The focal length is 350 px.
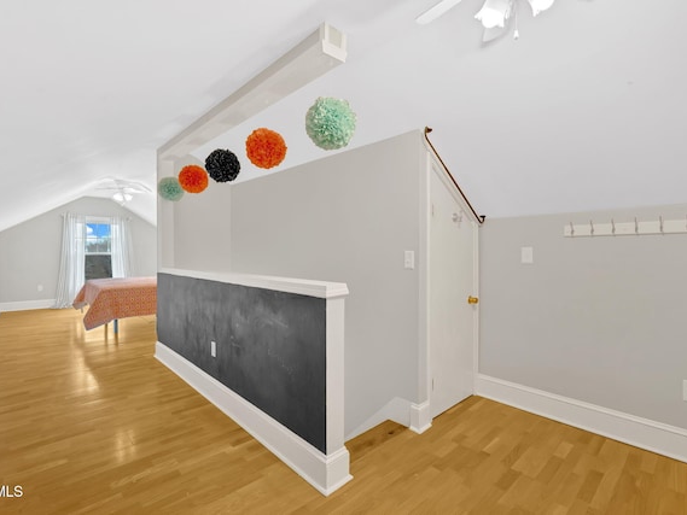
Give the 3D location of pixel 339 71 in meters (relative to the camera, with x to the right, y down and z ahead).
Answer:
(-0.02, -1.24, 2.32)

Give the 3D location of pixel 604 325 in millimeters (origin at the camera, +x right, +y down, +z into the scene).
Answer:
(1731, 448, 2287)

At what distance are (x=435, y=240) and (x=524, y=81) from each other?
1.07m

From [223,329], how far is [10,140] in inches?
67.2

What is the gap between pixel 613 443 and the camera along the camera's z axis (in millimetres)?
2160

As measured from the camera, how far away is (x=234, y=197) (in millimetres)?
4414

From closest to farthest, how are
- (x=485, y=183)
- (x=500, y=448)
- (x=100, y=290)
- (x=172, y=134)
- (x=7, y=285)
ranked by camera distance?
(x=500, y=448) < (x=485, y=183) < (x=172, y=134) < (x=100, y=290) < (x=7, y=285)

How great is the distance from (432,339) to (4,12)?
2.52 m

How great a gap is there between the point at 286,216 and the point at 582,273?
2618 mm

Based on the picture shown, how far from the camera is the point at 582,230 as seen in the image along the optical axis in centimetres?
236

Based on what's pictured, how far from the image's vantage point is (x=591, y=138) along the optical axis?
1.94 metres

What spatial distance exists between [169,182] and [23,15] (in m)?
2.14

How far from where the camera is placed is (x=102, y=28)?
4.16 feet

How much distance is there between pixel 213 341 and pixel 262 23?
225 centimetres

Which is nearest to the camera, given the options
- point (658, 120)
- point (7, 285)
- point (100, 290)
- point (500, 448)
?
point (658, 120)

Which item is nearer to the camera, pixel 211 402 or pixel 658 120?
pixel 658 120

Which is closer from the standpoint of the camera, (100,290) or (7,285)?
(100,290)

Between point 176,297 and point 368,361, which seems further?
point 176,297

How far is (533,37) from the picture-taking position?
1626 millimetres

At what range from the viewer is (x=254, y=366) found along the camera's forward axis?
2.29 m

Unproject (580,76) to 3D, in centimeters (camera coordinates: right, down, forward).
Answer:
(117, -89, 170)

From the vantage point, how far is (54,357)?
12.8 ft

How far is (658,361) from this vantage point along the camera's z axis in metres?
2.10
